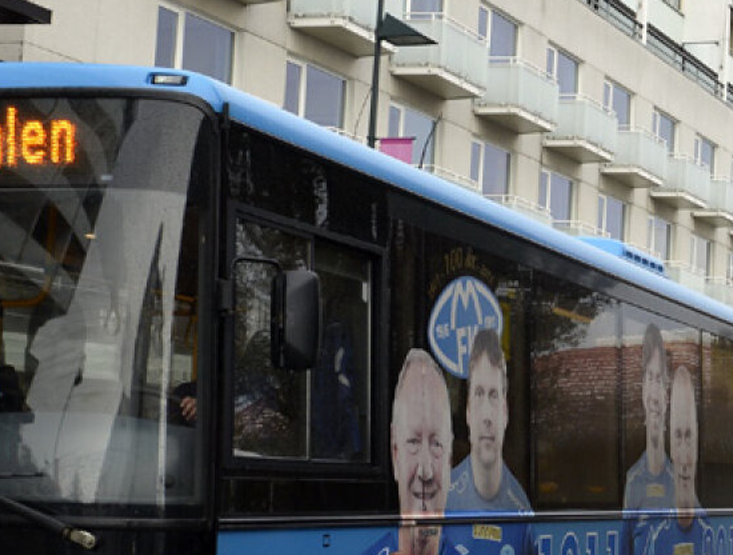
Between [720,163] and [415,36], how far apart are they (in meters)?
28.6

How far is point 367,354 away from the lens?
6647 mm

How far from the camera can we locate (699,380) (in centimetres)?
1114

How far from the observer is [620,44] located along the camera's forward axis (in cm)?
4431

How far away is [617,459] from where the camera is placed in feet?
30.9

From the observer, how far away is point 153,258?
542 cm

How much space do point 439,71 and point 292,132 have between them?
26.5 metres

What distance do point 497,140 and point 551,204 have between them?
3.74 metres

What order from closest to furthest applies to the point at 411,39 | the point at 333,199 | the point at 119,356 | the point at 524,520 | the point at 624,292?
the point at 119,356 → the point at 333,199 → the point at 524,520 → the point at 624,292 → the point at 411,39

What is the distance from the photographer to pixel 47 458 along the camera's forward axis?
5332mm

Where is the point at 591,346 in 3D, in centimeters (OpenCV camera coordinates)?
(130, 40, 919)

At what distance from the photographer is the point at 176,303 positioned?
213 inches

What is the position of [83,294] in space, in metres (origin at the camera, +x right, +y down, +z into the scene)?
(-0.96, 0.06, 5.40)

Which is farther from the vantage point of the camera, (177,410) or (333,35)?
(333,35)

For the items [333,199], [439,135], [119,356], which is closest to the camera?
[119,356]

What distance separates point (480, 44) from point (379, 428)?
28.2 metres

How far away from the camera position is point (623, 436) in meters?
9.54

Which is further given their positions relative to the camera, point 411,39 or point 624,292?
point 411,39

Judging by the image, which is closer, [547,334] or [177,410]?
[177,410]

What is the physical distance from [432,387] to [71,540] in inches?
92.1

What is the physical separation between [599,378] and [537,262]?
43.8 inches

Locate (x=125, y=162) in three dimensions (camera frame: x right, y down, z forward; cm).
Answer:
(-83, -39, 552)

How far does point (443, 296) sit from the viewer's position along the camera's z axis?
7334 mm
